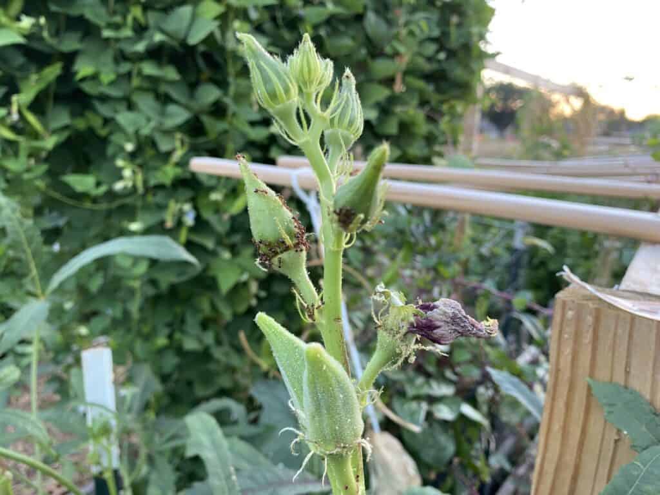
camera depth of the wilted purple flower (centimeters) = 32
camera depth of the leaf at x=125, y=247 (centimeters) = 62
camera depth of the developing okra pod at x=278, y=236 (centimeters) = 33
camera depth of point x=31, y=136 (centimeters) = 81
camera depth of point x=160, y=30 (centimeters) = 80
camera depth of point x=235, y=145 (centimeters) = 87
